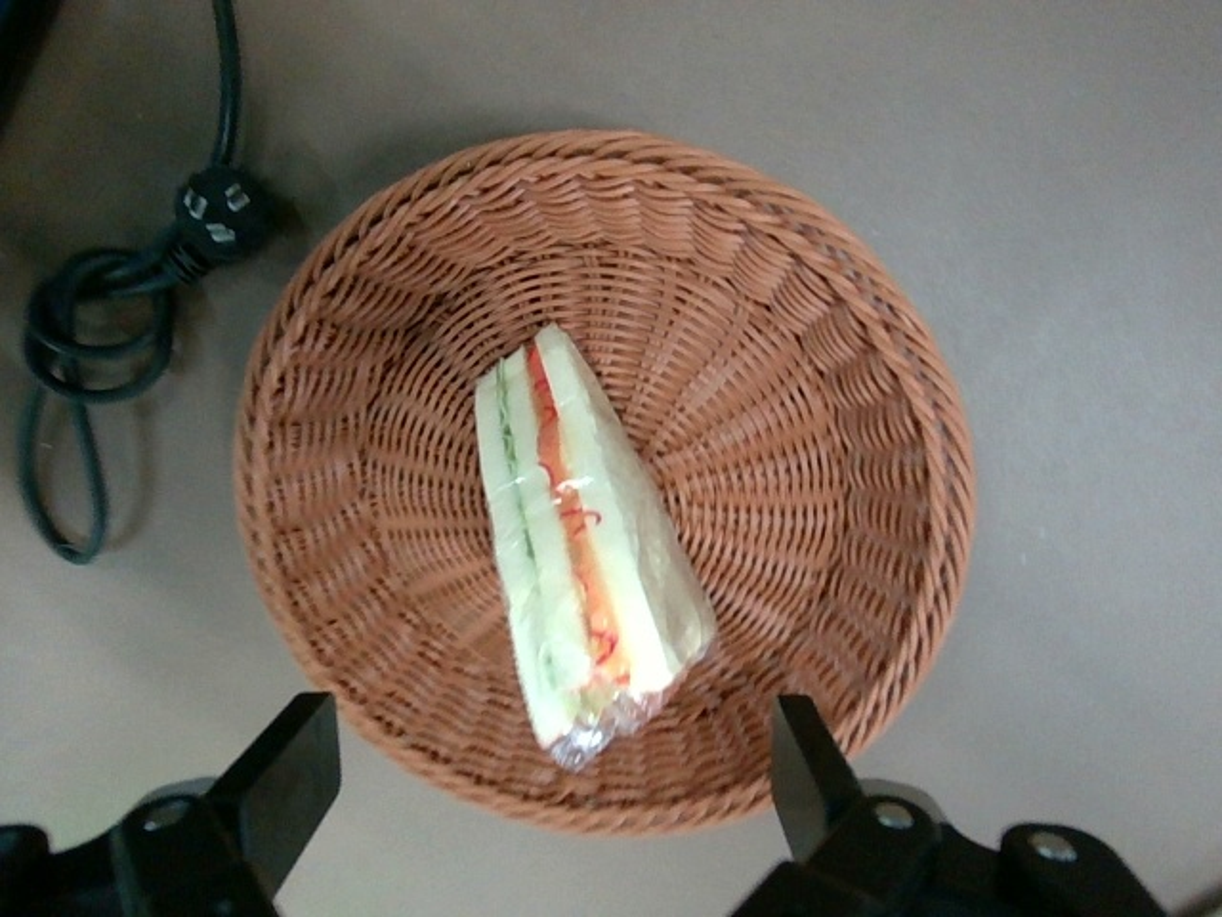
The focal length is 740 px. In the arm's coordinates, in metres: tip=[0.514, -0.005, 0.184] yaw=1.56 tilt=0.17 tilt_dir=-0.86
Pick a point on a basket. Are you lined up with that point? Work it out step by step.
Basket: at (841, 381)
Spot straight below the gripper: (608, 562)
Gap right in the picture ≈ 0.085 m
Gap up in the picture ≈ 0.046 m
Picture right, in the arm's axes = (cos(yaw), sin(yaw)) = (cos(1.56), sin(1.56)) = (0.011, 1.000)
Picture up, in the arm's axes = (-sin(yaw), cos(yaw)) = (-1.000, 0.011)
Move = gap right × picture right + gap up × picture up = 0.085 × (0.011, 1.000) + 0.046 × (-1.000, 0.011) = (-0.045, 0.086) m
New position = tip + move = (0.514, -0.005) + (-0.045, 0.086) = (0.469, 0.081) m
Length of the move = √((-0.045)² + 0.086²) = 0.097 m
Lined up (within 0.02 m)? 0.097 ≥ 0.02, so no
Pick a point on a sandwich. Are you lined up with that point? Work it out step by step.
Sandwich: at (583, 554)
Spot straight below the gripper: (608, 562)
Gap right in the picture ≈ -0.009 m
Gap up in the picture ≈ 0.001 m
Picture right, in the arm's axes = (cos(yaw), sin(yaw)) = (cos(1.56), sin(1.56)) = (0.011, 1.000)
Picture up, in the arm's axes = (-sin(yaw), cos(yaw)) = (-1.000, 0.011)
Move = gap right × picture right + gap up × picture up = -0.009 × (0.011, 1.000) + 0.001 × (-1.000, 0.011) = (-0.001, -0.009) m
New position = tip + move = (0.514, -0.005) + (-0.001, -0.009) = (0.513, -0.014) m
Length of the move = √((-0.001)² + (-0.009)²) = 0.009 m
Lined up (within 0.02 m)? 0.009 < 0.02, so yes
